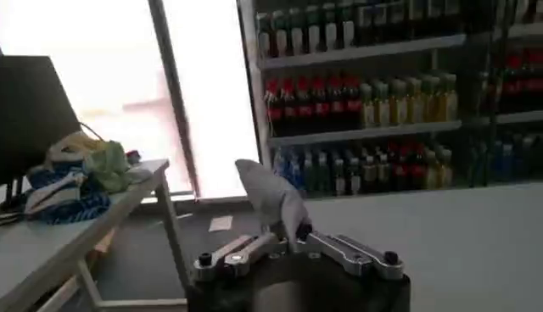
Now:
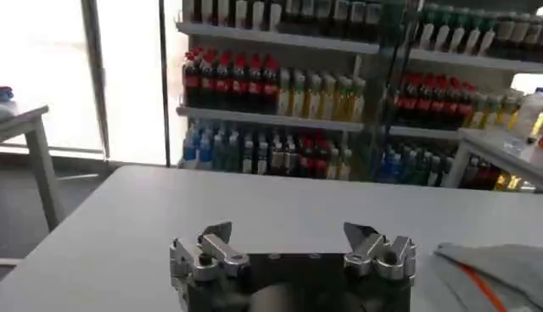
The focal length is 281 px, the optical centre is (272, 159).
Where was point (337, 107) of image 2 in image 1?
[427, 108]
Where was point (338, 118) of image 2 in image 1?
[430, 119]
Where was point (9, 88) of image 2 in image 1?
[136, 151]
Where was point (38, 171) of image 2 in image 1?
[168, 223]
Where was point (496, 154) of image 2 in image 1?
out of view
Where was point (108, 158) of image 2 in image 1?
[198, 197]
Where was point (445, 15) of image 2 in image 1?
out of view
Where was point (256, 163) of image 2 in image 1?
[349, 180]
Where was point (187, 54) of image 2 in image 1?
[267, 88]
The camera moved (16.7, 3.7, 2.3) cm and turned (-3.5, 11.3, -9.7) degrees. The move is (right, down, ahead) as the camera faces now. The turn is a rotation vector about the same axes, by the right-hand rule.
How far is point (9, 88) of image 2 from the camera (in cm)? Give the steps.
Same point in image 1: (136, 151)
Lens distortion: small
With the camera's turn undone = (136, 151) rotated by (3.5, -11.3, 9.7) degrees = (64, 101)
Disparity in x = 64 - 9 = 55 px
Pixels from centre = 64 - 272 = -208 px
Depth = (focal length · move right - pixels from centre · move ahead) / disparity = (281 · 16.7 - (-208) · 2.3) / 55 = (4692.7 - (-478.4)) / 55 = 5171.1 / 55 = 94.0 cm
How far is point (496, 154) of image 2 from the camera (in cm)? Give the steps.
Same point in image 1: out of view, so can't triangulate
Depth by eye ≈ 103.4 cm
